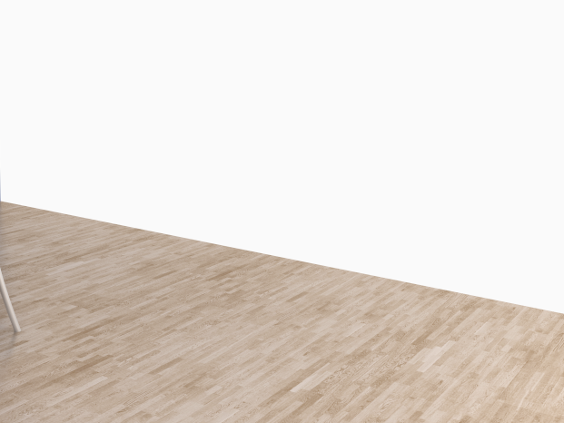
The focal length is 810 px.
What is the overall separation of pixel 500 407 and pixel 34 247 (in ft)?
9.95

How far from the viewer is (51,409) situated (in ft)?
9.51

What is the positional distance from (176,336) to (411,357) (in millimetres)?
1033

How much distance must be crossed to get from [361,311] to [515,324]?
0.73 meters

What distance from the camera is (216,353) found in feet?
11.3

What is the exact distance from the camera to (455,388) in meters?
3.21

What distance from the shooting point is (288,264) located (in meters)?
4.78

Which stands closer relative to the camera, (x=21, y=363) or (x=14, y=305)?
(x=21, y=363)

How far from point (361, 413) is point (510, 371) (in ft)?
2.57

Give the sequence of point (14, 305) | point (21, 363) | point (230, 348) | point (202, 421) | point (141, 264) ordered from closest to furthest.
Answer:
point (202, 421) → point (21, 363) → point (230, 348) → point (14, 305) → point (141, 264)

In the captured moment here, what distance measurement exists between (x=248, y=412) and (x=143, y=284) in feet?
5.05

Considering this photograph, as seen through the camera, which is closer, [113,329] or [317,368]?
[317,368]

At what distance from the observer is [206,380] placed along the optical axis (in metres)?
3.19

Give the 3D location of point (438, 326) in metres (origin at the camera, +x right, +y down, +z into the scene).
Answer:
(0.74, 0.54, 3.88)

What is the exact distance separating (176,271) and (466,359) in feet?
5.79

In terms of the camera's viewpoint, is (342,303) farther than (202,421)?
Yes

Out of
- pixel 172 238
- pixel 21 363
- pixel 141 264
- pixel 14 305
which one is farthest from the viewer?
pixel 172 238

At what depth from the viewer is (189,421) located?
113 inches

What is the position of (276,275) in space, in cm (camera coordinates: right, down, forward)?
(-3, 36, 456)

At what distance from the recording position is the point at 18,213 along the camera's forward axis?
5.78m

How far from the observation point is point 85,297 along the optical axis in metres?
4.08

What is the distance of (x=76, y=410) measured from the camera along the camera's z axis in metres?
2.90

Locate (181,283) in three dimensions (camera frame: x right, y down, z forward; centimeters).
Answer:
(-54, 39, 436)
